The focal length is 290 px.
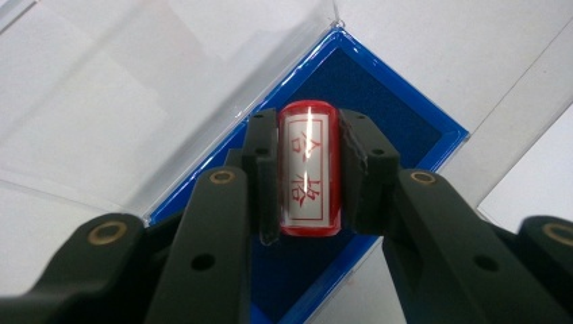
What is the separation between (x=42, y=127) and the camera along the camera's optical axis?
15.6cm

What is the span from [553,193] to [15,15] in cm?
30.8

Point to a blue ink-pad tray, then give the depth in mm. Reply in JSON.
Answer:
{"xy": [399, 107], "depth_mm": 140}

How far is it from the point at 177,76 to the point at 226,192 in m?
0.110

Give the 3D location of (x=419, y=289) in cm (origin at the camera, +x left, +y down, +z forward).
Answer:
(-3.0, 2.9, 6.5)

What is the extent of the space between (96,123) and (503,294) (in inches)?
7.10

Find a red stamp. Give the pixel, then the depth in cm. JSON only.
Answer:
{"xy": [308, 177], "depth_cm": 10.1}

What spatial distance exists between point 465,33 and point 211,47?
5.51 inches

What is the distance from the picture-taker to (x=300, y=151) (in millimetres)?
102

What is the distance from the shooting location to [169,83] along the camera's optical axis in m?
0.159

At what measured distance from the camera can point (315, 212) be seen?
100mm

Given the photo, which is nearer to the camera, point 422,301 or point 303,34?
point 422,301

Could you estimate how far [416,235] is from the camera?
66mm

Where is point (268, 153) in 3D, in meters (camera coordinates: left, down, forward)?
(0.005, -0.002, 0.086)

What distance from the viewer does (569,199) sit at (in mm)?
143

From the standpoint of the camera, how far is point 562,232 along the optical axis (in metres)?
0.062

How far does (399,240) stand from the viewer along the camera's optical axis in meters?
0.079

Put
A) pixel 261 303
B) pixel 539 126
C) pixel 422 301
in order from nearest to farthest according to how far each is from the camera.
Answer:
1. pixel 422 301
2. pixel 261 303
3. pixel 539 126

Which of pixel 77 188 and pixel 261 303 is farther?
pixel 77 188
